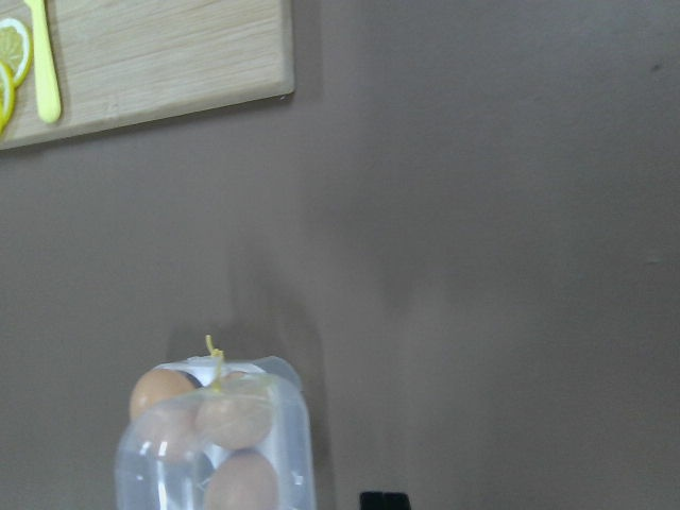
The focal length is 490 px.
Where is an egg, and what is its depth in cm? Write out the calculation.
Pixel: (159, 385)
Endpoints: (130, 401), (184, 374)
Size in the image = √((184 − 130)² + (401 − 374)²) = 60 px
True size ≈ 3.6 cm
Distance = focal length × true size / size in the image = 490 × 3.6 / 60 = 29.4 cm
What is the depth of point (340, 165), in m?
0.307
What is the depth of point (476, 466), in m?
0.275
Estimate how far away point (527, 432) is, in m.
0.265
